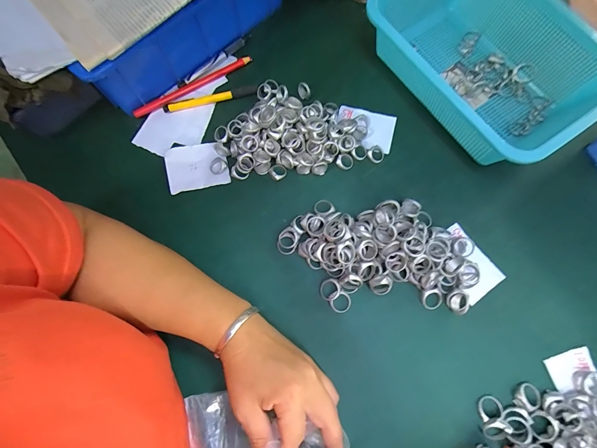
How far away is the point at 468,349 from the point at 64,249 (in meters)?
0.395

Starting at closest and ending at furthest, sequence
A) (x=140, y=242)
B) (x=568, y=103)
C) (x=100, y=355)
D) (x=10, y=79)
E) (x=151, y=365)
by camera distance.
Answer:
1. (x=100, y=355)
2. (x=151, y=365)
3. (x=140, y=242)
4. (x=10, y=79)
5. (x=568, y=103)

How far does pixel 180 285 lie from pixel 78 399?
4.19 inches

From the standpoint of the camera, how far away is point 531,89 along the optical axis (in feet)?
1.268

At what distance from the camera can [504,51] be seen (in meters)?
0.398

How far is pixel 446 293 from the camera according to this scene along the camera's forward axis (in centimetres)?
33.0

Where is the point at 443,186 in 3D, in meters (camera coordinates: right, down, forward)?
(0.179, -0.046, 0.367)

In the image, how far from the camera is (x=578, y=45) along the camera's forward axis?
35.1 centimetres

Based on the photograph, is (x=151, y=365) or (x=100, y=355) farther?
(x=151, y=365)

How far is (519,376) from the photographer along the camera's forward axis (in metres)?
0.311

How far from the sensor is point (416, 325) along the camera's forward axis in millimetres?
325

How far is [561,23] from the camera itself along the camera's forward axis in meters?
0.355

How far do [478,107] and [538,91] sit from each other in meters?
0.076

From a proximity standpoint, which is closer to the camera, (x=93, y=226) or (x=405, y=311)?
(x=93, y=226)

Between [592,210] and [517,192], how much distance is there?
0.092m

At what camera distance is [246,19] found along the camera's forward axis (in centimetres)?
40.2

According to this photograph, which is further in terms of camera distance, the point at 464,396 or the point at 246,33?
the point at 246,33

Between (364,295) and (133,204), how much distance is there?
11.95 inches

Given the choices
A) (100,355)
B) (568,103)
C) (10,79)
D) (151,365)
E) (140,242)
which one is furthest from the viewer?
(568,103)

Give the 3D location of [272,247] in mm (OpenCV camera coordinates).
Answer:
(-30, 27, 345)

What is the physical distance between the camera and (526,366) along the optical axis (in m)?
0.314

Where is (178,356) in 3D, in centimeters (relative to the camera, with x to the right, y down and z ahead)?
(-12.3, 13.5, 30.4)

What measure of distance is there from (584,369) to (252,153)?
42.9 centimetres
